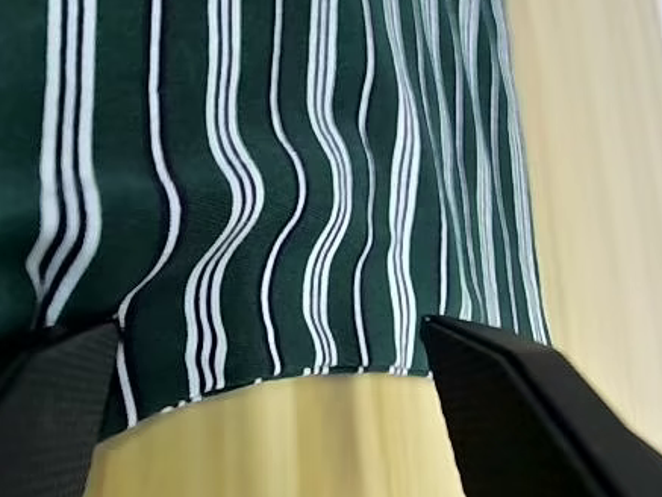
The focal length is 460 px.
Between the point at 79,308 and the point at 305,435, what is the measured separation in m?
0.074

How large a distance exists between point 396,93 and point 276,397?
4.64 inches

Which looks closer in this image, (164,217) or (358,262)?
(164,217)

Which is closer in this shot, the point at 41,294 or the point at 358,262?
the point at 41,294

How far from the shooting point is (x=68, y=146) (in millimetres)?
94

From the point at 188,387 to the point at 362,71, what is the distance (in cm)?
11.7

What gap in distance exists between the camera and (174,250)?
10.7cm

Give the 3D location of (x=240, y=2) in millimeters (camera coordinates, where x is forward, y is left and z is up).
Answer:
(126, 25, 66)

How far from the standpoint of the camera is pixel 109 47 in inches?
3.98

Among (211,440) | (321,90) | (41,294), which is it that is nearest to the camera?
(41,294)

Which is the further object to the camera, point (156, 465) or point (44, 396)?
point (156, 465)

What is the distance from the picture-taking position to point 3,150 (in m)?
0.084

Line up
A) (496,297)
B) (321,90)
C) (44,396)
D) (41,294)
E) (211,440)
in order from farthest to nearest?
(496,297) → (321,90) → (211,440) → (41,294) → (44,396)

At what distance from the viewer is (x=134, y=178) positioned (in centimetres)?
10.1

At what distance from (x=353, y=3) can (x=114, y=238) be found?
4.58 inches

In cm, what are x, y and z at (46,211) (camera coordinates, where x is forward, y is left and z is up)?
(8.6, 5.7, 0.8)

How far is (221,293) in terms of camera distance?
11.8cm

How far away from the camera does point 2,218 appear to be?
3.12 inches

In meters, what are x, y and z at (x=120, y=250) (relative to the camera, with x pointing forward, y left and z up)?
(0.099, 0.047, 0.000)

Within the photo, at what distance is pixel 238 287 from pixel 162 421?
3.9 cm

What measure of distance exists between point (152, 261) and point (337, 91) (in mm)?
83

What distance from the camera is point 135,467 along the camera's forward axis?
0.100m

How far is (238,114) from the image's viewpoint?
0.406ft
